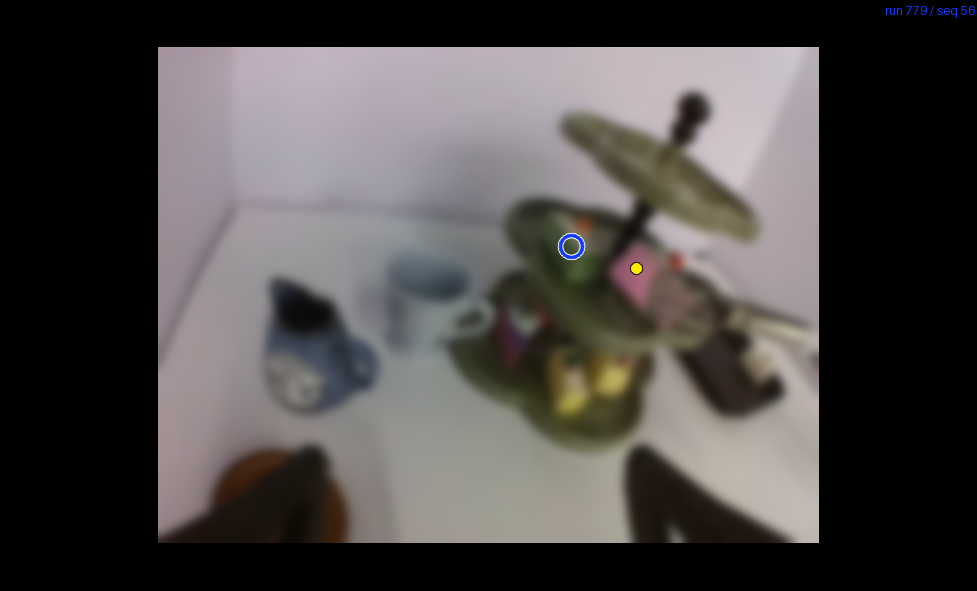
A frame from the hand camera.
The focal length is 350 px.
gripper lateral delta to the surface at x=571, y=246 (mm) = 77 right
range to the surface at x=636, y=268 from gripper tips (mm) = 218
